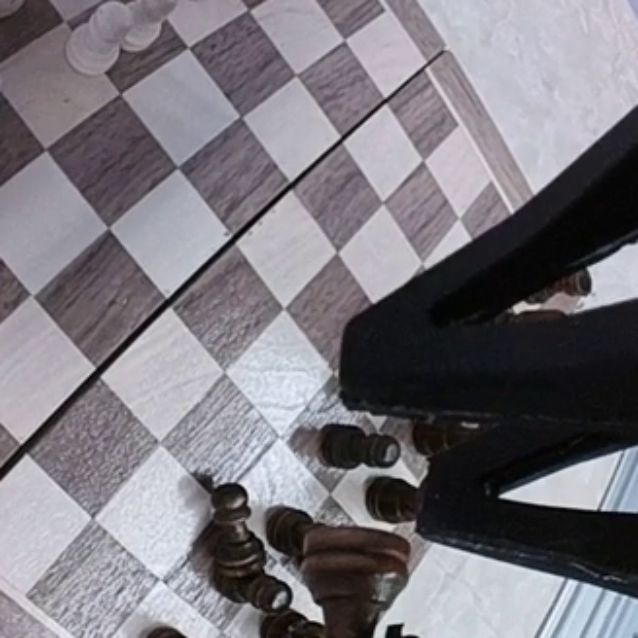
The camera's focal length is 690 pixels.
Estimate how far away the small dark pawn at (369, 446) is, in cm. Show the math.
Real size ≈ 2.8 cm
Edges: (319, 446), (399, 446)
Apparent size = 399 - 319 = 80 px
Depth = focal length * real size / apparent size = 690 * 2.8 / 80 = 24.1 cm
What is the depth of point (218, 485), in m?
0.211
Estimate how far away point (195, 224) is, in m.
0.211
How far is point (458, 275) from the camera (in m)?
0.104
